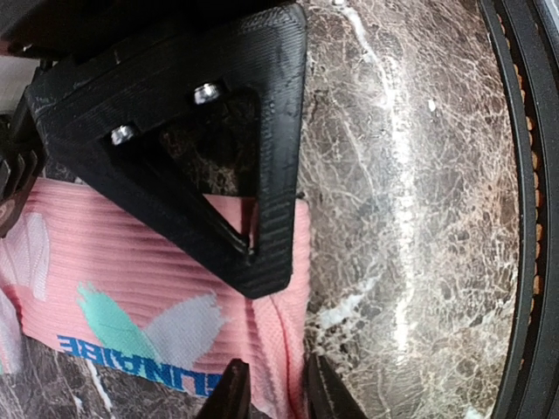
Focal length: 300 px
**From this vantage point, how far off is the point at column 243, row 269, in cm?**
8.6

**22 centimetres: is the point at column 214, row 291 farther than that from the camera? (yes/no)**
No

**How far is the point at column 369, row 235 located from the point at column 214, row 291, in cm?**
6.0

**I'd like the distance from the camera to the point at column 369, row 235. [cm]**
10.7

**the depth at the point at column 448, row 298, in cm?**
10.2

